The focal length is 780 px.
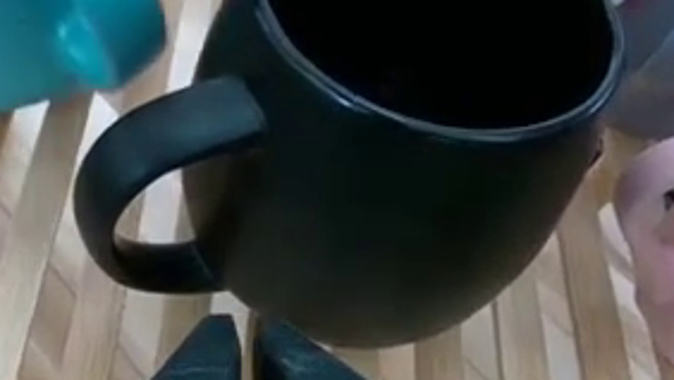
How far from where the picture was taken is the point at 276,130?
170 millimetres

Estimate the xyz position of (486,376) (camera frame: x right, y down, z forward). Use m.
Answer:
(0.048, 0.062, 0.271)

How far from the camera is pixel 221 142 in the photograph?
169 mm

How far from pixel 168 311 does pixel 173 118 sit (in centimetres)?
10.2

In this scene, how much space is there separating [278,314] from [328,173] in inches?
2.13

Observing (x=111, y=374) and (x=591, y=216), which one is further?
(x=591, y=216)

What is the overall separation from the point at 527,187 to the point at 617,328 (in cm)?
12.4

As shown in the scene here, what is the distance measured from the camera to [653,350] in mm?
281

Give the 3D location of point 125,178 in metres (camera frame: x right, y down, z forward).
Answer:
(-0.047, -0.003, 0.166)

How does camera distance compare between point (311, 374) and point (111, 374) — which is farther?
point (111, 374)

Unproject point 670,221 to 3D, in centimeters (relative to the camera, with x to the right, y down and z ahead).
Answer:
(9.0, 0.9, 23.8)

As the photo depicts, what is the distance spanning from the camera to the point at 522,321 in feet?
0.940

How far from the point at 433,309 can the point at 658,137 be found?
161 millimetres

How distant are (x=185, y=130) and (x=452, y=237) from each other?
64 mm

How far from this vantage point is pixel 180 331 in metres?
0.248

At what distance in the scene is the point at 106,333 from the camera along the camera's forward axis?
9.43 inches

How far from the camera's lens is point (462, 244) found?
183 millimetres

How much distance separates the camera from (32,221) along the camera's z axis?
255 mm

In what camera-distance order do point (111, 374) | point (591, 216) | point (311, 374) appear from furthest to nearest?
point (591, 216), point (111, 374), point (311, 374)

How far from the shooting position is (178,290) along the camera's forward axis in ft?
0.691

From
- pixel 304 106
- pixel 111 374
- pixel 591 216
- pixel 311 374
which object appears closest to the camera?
pixel 311 374

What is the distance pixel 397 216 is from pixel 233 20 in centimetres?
5.8

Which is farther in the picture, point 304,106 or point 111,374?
point 111,374
